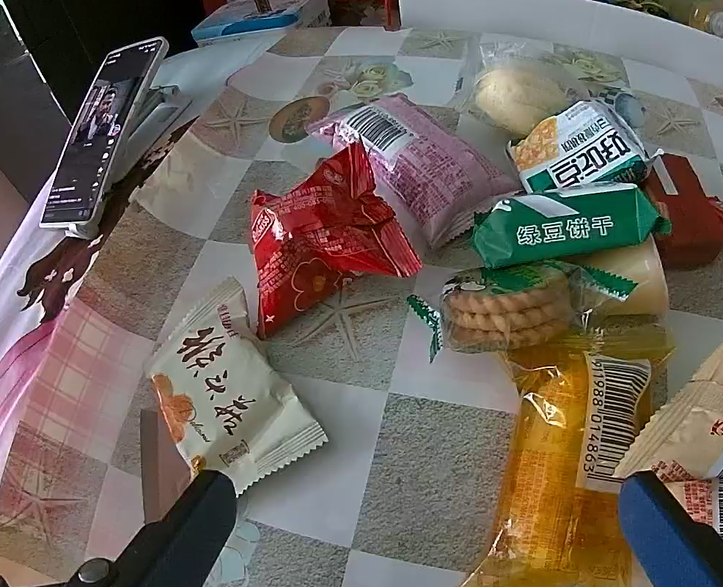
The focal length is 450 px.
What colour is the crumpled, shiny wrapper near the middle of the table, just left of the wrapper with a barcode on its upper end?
Red
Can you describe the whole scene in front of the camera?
A number of individually wrapped snacks are spread over a table with a checked cloth decorated with starfish. A phone with its screen on is propped up at the upper left. Two dark gripper fingertips reach in from the bottom of the view.
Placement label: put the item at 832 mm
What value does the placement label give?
832 mm
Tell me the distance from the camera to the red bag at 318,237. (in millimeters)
177 mm.
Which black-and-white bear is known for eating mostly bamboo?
The giant panda
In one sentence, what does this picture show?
It shows an assortment of packaged snacks on a patterned tablecloth, with a phone standing off to one side.
